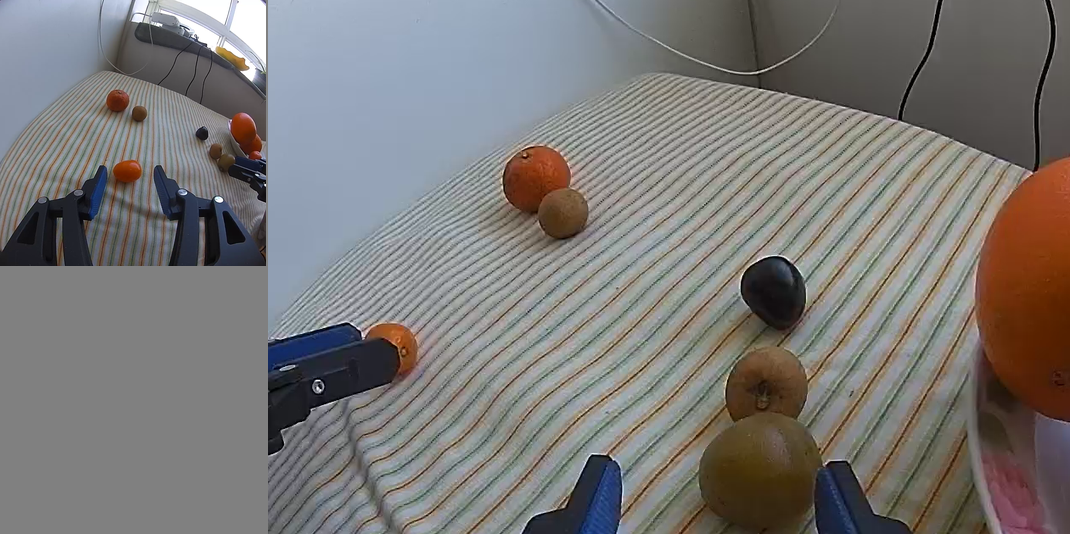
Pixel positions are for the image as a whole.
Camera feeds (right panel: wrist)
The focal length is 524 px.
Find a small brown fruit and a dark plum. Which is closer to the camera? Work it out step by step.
Small brown fruit: at (562, 214), depth ≈ 24.8 cm
Dark plum: at (774, 290), depth ≈ 18.2 cm
Compare the depths: 18.2 < 24.8
Answer: dark plum
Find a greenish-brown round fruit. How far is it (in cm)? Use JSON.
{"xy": [760, 470], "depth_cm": 12.9}
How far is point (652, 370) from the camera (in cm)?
19.1
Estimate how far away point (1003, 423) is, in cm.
12.4
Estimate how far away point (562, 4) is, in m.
0.335
